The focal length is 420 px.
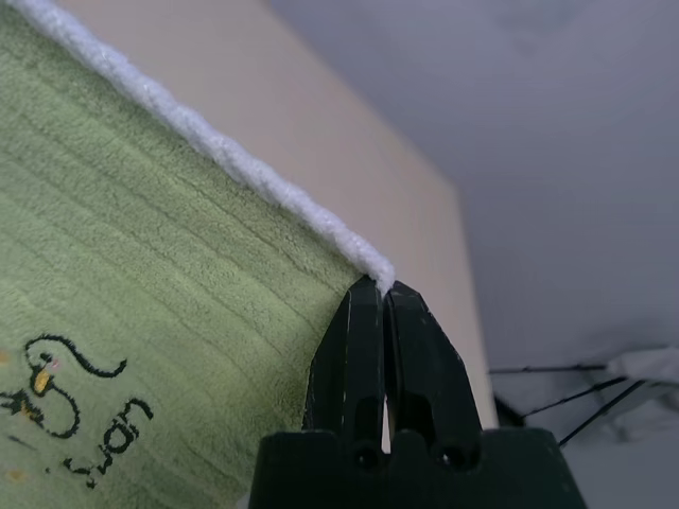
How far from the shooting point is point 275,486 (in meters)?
0.061
